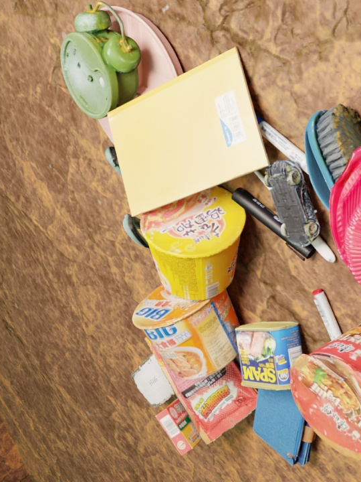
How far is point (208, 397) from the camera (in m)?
0.982
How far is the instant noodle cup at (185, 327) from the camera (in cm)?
91.6
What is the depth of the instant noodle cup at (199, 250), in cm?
83.3
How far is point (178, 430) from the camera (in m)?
1.045
